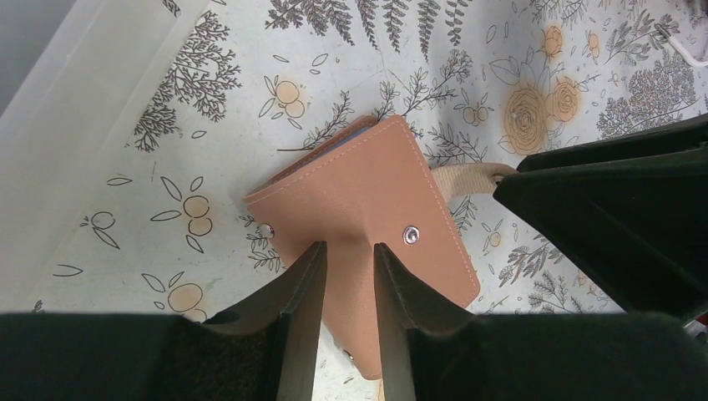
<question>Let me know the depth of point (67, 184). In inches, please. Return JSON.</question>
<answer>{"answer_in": 3.8}</answer>
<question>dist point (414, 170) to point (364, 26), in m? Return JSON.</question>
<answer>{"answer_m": 0.072}</answer>
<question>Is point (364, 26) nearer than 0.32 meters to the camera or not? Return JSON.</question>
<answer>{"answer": true}</answer>
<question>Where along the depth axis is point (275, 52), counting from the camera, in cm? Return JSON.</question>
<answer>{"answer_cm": 15.1}</answer>
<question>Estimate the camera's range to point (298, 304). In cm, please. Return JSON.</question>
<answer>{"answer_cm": 8.2}</answer>
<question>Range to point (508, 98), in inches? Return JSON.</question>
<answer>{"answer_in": 8.5}</answer>
